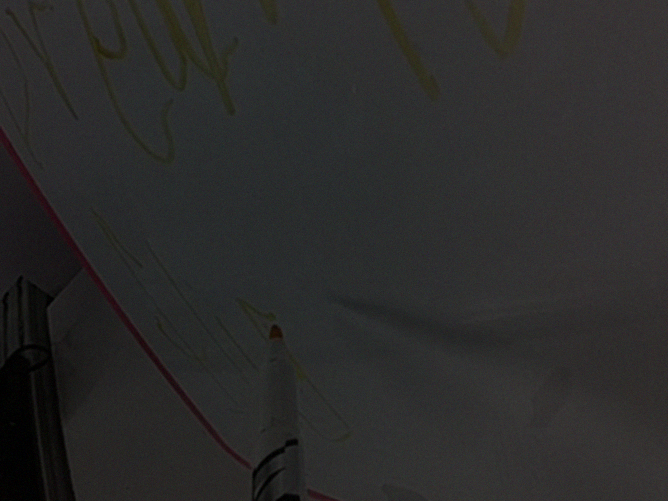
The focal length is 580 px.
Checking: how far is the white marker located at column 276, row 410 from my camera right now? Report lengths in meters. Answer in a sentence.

The distance from the camera to the white marker located at column 276, row 410 is 0.114m.

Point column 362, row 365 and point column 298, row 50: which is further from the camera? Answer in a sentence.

Depth comparison of point column 362, row 365 and point column 298, row 50: the farther is point column 362, row 365.

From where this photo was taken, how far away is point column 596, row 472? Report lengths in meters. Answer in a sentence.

Looking through the camera, point column 596, row 472 is about 0.135m away.

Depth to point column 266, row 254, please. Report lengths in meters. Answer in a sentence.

The range from the camera to point column 266, row 254 is 0.154m.

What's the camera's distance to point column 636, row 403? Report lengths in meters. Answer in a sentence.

The scene depth at point column 636, row 403 is 0.112m.

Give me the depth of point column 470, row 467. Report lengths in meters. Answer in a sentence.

Point column 470, row 467 lies at roughly 0.168m from the camera.

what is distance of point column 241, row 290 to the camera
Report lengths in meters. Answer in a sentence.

Point column 241, row 290 sits 0.173m from the camera.

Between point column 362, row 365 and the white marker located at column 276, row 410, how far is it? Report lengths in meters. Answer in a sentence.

The white marker located at column 276, row 410 and point column 362, row 365 are 0.053m apart.

